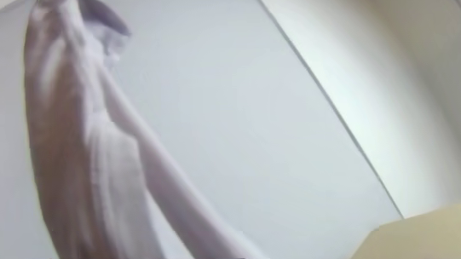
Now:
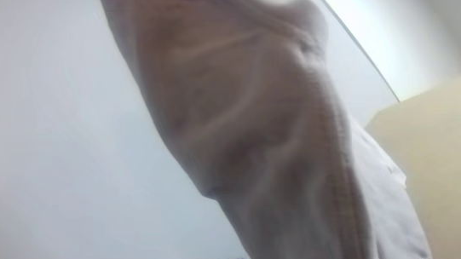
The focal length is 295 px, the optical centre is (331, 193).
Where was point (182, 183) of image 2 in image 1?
out of view
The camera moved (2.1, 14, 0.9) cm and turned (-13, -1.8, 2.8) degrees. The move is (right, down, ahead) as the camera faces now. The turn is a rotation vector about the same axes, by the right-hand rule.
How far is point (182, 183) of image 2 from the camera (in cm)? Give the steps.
Same point in image 1: out of view, so can't triangulate
Depth by eye: about 58.5 cm
